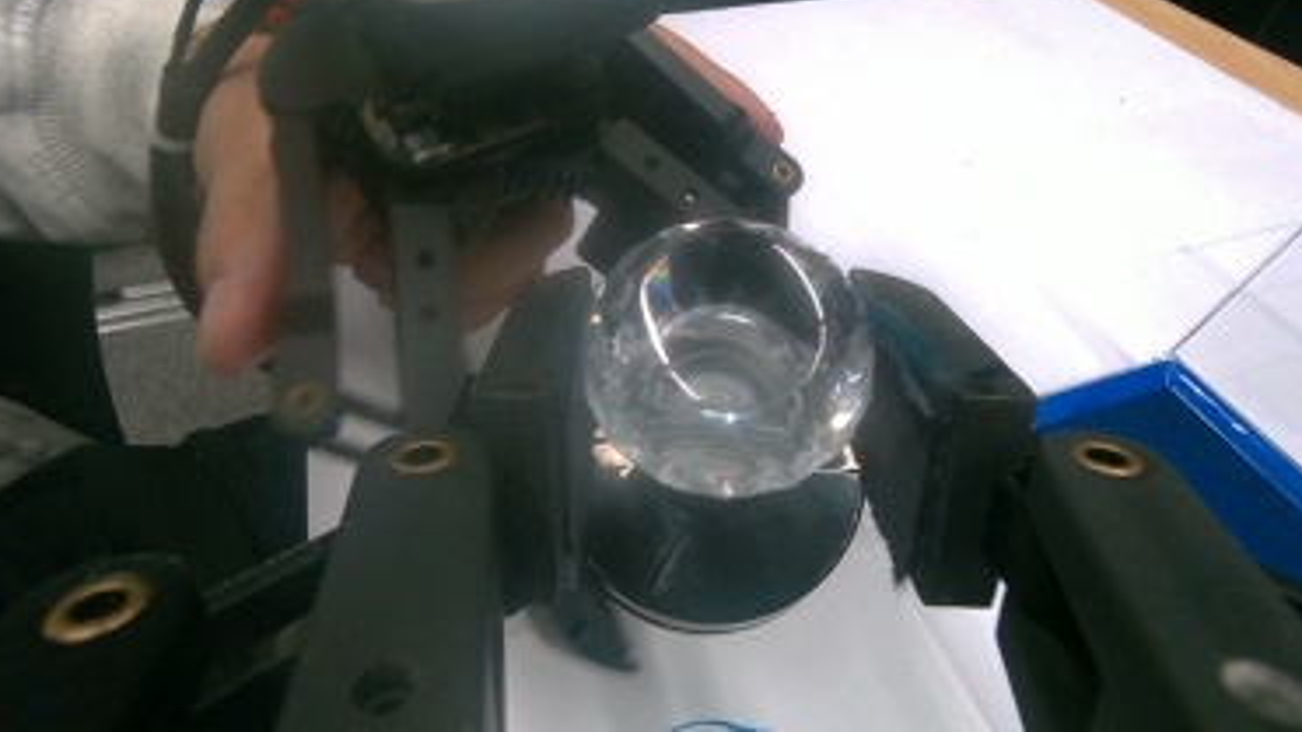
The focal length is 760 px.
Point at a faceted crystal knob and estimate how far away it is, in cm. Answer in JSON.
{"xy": [726, 334], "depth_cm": 9.2}
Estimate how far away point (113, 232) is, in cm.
23.8
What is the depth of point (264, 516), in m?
0.294
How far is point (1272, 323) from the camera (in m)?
0.286
